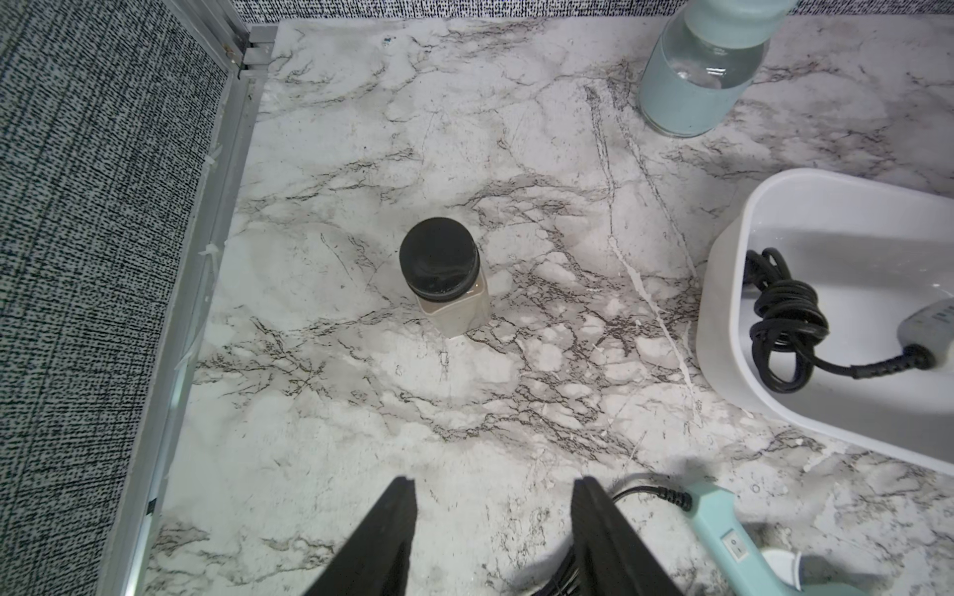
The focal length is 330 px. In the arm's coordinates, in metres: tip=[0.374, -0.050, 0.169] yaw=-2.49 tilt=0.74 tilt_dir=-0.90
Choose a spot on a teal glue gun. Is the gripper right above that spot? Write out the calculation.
Teal glue gun: at (756, 569)
Going straight down, the gripper lands at: (490, 438)
Error right in the picture ≈ 0.167 m
Error up in the picture ≈ -0.072 m
Picture right, in the arm's axes = (cos(yaw), sin(yaw)) = (cos(-2.49), sin(-2.49)) = (-0.795, -0.606)
Picture up, in the arm's axes = (-sin(yaw), cos(yaw)) = (0.606, -0.795)
Move = error right × picture right + error up × picture up = 0.167 × (-0.795, -0.606) + (-0.072) × (0.606, -0.795) = (-0.176, -0.044) m
Goal = tip + move = (0.374, -0.050) + (-0.176, -0.044) = (0.198, -0.094) m
Length of the move = √((-0.176)² + (-0.044)²) = 0.181 m
Lined up (within 0.02 m)? 0.181 ≥ 0.02, so no
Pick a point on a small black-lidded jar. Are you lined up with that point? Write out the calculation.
Small black-lidded jar: at (438, 255)
Going straight down, the gripper lands at: (490, 438)
Error right in the picture ≈ -0.027 m
Error up in the picture ≈ 0.093 m
Picture right, in the arm's axes = (cos(yaw), sin(yaw)) = (cos(-2.49), sin(-2.49)) = (-0.795, -0.606)
Picture up, in the arm's axes = (-sin(yaw), cos(yaw)) = (0.606, -0.795)
Move = error right × picture right + error up × picture up = -0.027 × (-0.795, -0.606) + 0.093 × (0.606, -0.795) = (0.078, -0.058) m
Goal = tip + move = (0.374, -0.050) + (0.078, -0.058) = (0.452, -0.108) m
Length of the move = √(0.078² + (-0.058)²) = 0.097 m
Lined up (within 0.02 m)? 0.097 ≥ 0.02, so no
